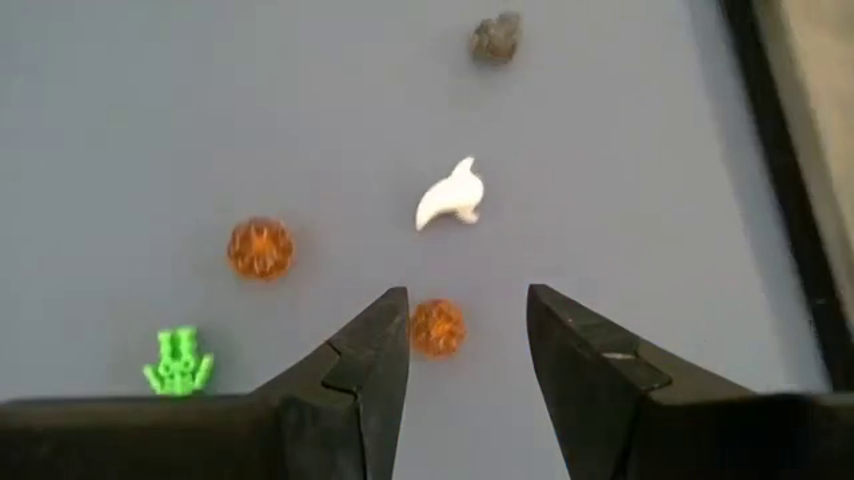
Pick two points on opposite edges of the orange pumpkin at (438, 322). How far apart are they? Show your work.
True size ~ 2.3 cm
Edge pixels: (438, 299), (438, 358)
Apparent size = 358 - 299 = 59 px
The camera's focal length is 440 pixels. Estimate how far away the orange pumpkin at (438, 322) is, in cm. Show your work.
Distance from the camera = focal length * true size / apparent size = 440 * 2.3 / 59 = 17.2 cm
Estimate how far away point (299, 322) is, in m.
0.166
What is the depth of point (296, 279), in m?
0.168
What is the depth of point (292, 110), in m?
0.178
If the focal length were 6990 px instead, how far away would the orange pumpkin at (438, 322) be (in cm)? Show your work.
Distance from the camera = focal length * true size / apparent size = 6990 * 2.3 / 59 = 272.5 cm
